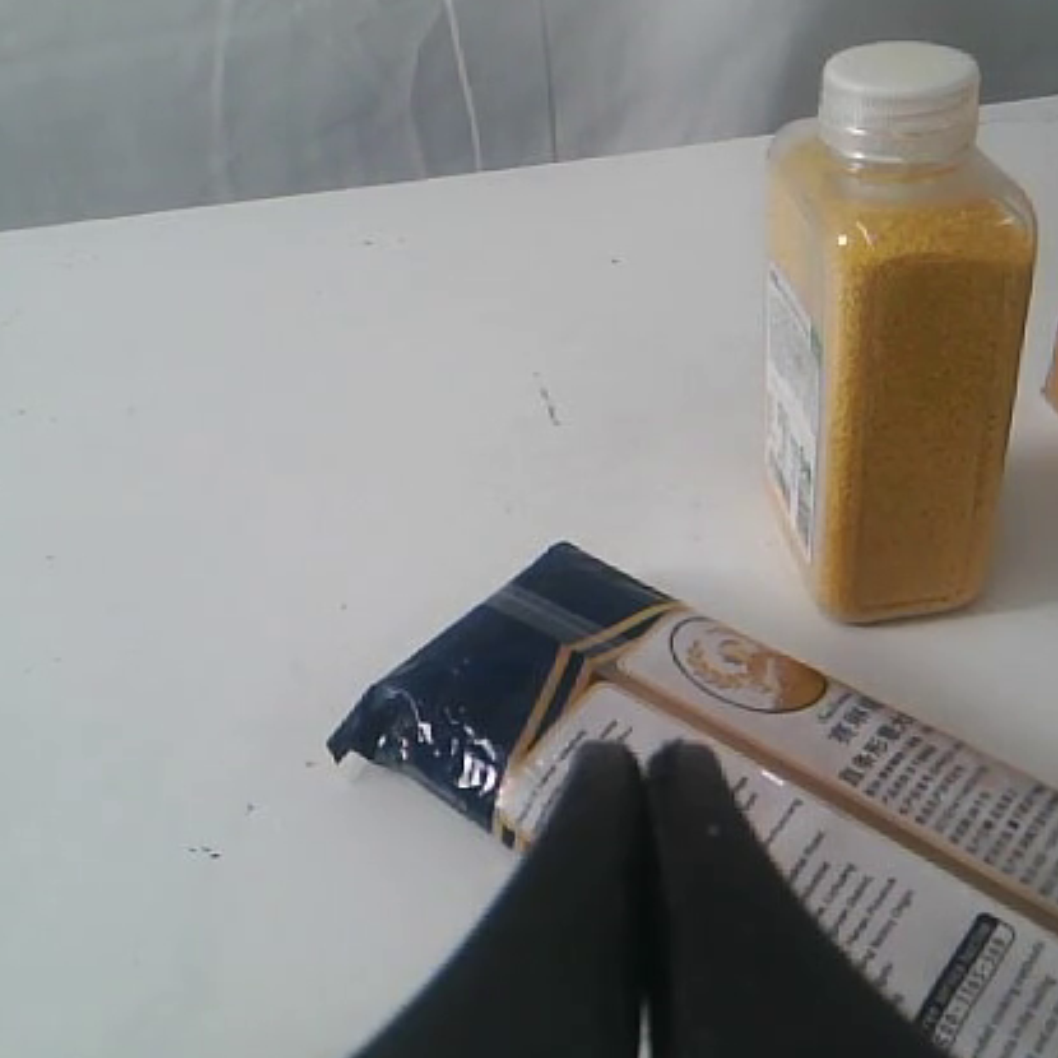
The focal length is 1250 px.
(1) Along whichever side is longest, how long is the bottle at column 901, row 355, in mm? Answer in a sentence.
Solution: The physical length of the bottle at column 901, row 355 comes to roughly 162 millimetres.
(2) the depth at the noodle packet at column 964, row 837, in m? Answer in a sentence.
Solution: The distance between the lens and the noodle packet at column 964, row 837 is 0.272 metres.
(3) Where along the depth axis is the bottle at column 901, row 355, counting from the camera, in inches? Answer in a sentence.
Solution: The range from the camera to the bottle at column 901, row 355 is 12.6 inches.
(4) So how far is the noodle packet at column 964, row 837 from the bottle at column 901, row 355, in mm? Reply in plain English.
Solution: Straight-line distance, the noodle packet at column 964, row 837 to the bottle at column 901, row 355: 120 millimetres.
